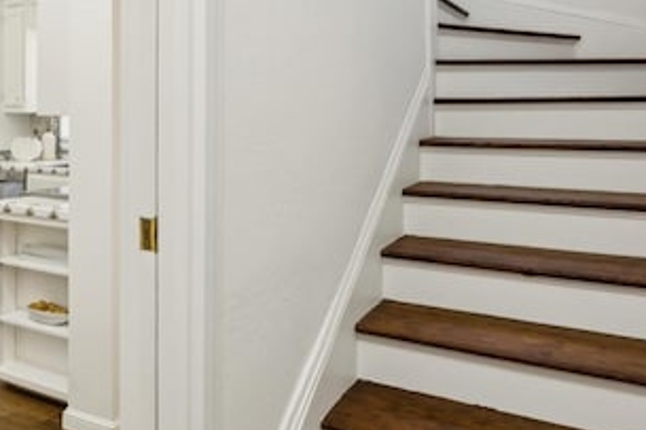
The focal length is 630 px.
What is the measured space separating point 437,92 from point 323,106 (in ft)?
4.92

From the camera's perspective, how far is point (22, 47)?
5.37m

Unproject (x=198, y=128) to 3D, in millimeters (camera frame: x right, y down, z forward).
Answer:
(-235, -164, 1154)

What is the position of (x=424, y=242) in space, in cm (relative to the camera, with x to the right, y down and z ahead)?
(34, 8, 224)

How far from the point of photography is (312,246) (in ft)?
5.51

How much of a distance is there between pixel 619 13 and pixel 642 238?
1884 millimetres

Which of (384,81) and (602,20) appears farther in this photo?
(602,20)

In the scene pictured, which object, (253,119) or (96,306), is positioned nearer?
(253,119)

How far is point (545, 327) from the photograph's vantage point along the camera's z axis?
1.93 meters

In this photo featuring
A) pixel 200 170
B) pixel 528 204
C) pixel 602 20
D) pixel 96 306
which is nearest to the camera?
pixel 200 170

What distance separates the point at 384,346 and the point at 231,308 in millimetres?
709

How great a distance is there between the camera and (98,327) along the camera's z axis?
2.58m

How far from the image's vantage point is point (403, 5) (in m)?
2.41

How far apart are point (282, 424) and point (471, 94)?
78.3 inches

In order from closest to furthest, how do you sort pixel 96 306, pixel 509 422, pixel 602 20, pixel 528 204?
1. pixel 509 422
2. pixel 528 204
3. pixel 96 306
4. pixel 602 20

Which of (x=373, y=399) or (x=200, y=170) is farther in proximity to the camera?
(x=373, y=399)

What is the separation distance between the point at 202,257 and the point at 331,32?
2.72ft

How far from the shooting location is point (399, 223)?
232 cm

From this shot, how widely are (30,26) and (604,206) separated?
202 inches

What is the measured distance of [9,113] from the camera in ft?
18.3

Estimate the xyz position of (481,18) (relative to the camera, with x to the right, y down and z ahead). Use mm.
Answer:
(930, -1175, 3721)

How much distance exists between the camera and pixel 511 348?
1786 millimetres

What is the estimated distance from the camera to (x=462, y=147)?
2.51 m
